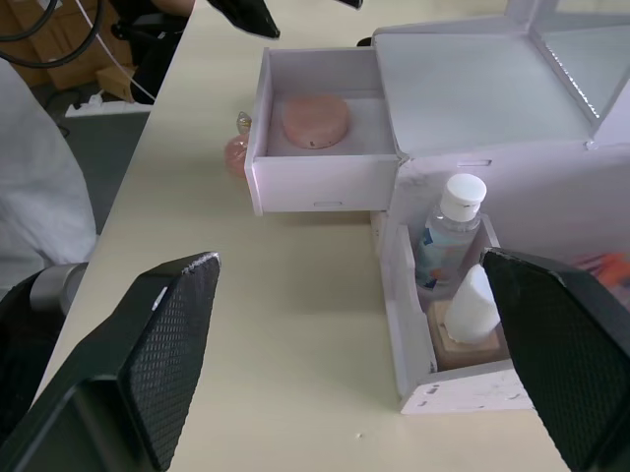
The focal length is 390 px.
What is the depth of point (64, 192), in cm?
87.9
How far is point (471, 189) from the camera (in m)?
0.221
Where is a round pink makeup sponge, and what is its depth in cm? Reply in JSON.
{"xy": [316, 122], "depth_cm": 29.7}
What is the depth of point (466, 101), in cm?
26.0
